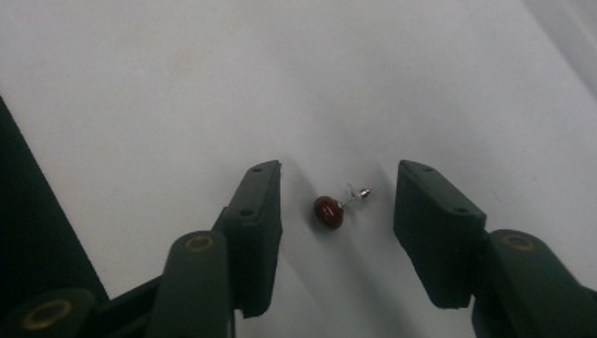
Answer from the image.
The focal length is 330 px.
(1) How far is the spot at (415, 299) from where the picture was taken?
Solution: 0.108 meters
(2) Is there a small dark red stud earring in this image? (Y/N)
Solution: Y
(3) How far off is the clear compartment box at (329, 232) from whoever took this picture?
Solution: clear compartment box not found
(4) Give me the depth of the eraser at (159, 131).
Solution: eraser not visible
